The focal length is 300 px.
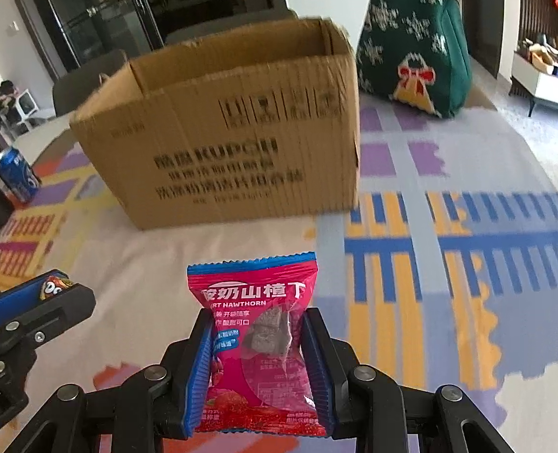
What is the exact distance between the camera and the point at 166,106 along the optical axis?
0.615 feet

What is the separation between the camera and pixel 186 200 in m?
0.264

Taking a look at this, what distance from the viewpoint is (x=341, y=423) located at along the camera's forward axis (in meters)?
0.060

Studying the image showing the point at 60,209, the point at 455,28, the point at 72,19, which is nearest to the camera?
the point at 455,28

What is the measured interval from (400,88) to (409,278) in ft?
0.860

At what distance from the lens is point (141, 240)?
29.9 cm

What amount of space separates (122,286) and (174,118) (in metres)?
0.172

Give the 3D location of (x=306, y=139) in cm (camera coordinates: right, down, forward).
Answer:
(2.0, -6.3, 21.1)

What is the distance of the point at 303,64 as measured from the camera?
0.165 metres

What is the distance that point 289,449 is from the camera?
0.510 feet

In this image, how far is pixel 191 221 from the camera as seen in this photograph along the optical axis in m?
0.289

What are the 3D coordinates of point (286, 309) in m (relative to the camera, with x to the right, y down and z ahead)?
(0.003, 0.031, 0.108)

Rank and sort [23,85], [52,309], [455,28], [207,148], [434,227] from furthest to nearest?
[23,85]
[455,28]
[434,227]
[207,148]
[52,309]

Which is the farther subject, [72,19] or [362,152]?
[72,19]

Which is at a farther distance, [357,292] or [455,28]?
[455,28]

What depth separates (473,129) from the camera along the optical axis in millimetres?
329

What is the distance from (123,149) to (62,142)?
1.841 ft

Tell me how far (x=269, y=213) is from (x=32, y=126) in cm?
220.4

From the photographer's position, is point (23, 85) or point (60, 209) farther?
point (23, 85)

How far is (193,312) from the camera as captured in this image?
9.22 inches

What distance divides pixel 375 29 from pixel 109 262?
422 mm

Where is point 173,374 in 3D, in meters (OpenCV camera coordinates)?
(-0.029, 0.041, 0.072)

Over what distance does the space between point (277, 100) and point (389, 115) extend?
9.86 inches
